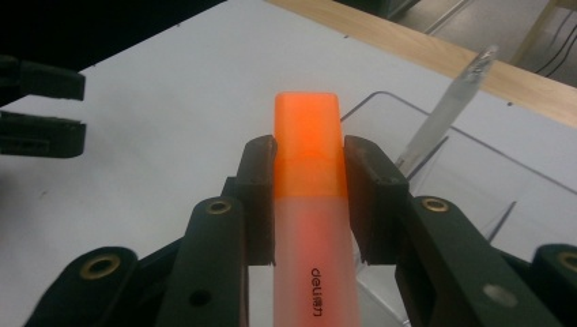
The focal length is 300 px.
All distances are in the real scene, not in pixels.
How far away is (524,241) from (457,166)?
2.82 inches

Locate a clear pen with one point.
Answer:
(445, 102)

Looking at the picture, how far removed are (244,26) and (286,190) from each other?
0.378 m

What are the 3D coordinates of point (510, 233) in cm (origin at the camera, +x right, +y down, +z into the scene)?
(16.3, 5.2, 21.5)

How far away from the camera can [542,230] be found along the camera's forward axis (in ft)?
0.707

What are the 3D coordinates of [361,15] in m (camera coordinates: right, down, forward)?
(0.113, -0.227, 0.453)

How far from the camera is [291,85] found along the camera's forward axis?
32.5 cm

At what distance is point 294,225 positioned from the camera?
80 millimetres

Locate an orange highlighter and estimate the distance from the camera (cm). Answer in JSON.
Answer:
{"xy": [308, 143], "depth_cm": 9.2}

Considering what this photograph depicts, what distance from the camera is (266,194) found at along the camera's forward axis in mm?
74

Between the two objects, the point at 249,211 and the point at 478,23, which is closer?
the point at 249,211

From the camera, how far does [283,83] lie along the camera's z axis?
32.7 cm

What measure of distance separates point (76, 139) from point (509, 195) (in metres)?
0.316

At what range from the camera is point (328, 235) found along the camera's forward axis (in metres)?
0.079

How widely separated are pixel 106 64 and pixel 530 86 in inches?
19.98

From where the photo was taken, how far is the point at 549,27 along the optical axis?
1.576m

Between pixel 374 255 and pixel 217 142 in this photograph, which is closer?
pixel 374 255

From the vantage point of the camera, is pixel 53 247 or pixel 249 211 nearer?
pixel 249 211

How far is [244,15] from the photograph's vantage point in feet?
1.378
